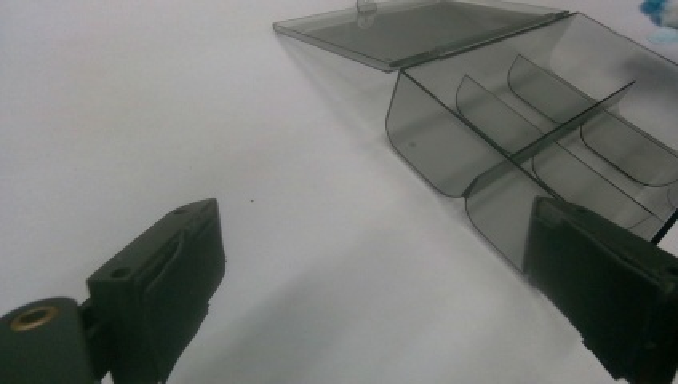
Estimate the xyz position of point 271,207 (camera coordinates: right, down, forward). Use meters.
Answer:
(-0.032, 0.007, 0.164)

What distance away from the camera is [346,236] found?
0.161 metres

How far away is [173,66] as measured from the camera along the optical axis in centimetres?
21.5

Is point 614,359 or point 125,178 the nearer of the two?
point 614,359

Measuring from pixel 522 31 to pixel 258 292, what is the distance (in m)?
0.218

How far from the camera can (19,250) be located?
0.135m

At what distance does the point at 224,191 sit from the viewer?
0.165 m

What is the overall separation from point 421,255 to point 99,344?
0.419ft

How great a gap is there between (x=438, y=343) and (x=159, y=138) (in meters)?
0.165

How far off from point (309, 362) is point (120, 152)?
13.4 centimetres

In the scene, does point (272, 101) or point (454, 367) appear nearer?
point (454, 367)

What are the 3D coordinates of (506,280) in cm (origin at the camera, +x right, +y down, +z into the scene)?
(7.6, 4.0, 15.8)

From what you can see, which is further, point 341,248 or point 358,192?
point 358,192

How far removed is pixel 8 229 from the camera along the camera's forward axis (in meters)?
0.140

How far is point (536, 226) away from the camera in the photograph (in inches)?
3.11

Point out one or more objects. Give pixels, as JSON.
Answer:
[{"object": "box", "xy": [546, 135]}]

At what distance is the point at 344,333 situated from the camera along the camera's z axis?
13.4 cm

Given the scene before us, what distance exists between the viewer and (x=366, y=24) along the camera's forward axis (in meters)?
0.283
